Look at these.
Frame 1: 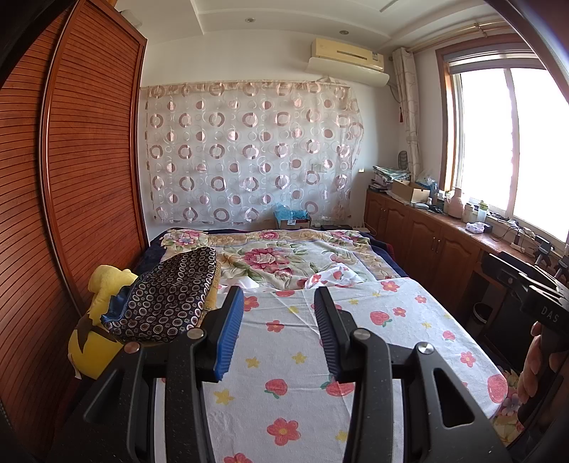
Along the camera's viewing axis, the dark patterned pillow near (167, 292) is 0.4 m out.
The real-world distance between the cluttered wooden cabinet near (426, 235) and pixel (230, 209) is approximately 1.7 m.
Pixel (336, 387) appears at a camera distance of 0.3 m.
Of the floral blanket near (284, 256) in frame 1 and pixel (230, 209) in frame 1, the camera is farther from pixel (230, 209) in frame 1.
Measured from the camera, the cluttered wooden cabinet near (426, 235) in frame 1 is 1.4 m away.
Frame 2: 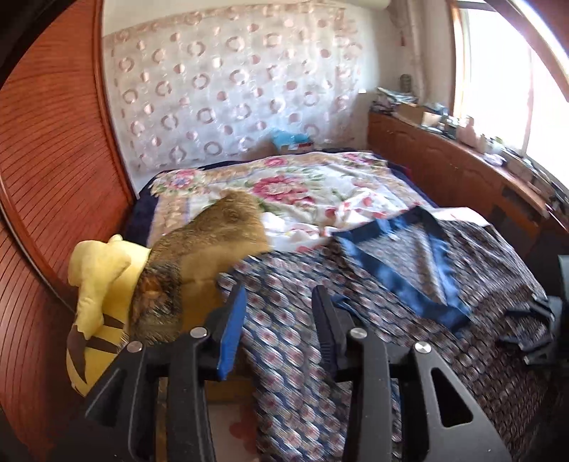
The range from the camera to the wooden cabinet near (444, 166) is 1.1 m.
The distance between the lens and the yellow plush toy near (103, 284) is 0.3 m.
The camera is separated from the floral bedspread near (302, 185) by 1.0 m.
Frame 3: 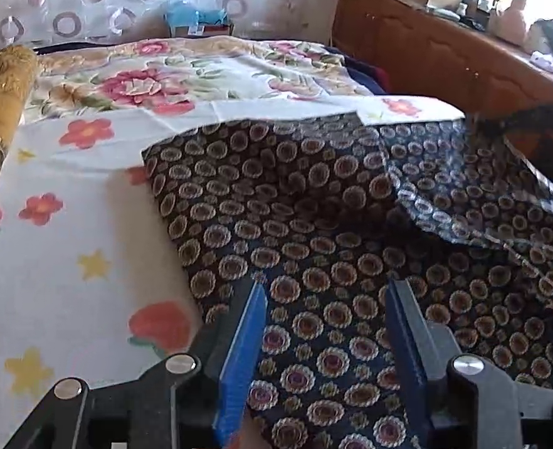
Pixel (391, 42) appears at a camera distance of 1.7 m.
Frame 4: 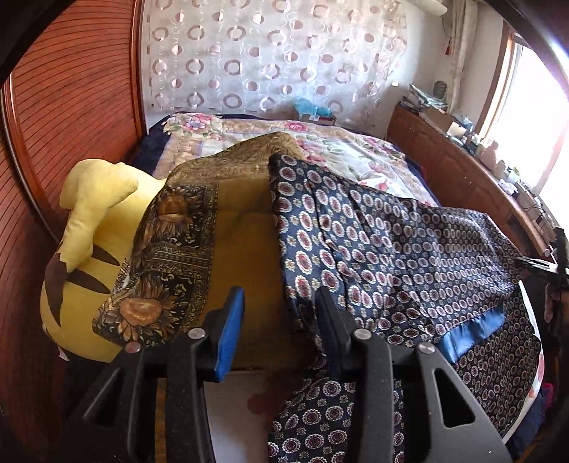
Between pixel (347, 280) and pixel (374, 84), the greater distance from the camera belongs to pixel (374, 84).
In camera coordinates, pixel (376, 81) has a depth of 1.4 m.
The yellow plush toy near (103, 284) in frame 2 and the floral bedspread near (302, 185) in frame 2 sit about 0.9 m from each other.
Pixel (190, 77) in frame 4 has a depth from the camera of 1.3 m.
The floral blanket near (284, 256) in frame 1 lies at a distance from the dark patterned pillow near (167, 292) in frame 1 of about 0.9 m.
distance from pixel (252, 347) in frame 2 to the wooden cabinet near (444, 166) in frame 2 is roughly 1.6 m
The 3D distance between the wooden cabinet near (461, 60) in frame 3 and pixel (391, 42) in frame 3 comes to 0.4 m.
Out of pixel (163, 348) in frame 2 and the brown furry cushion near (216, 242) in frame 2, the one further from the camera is the brown furry cushion near (216, 242) in frame 2.
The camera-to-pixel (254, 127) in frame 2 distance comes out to 1.7 m.
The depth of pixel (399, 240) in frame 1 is 1.7 m.
